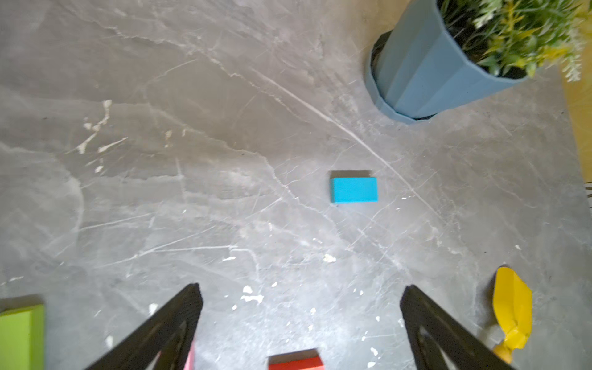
[INFO] the teal building block approach depth from fingertips (centimeters): 16.5
[INFO] fingertip-to-teal building block lateral offset (centimeters): right by 7.1
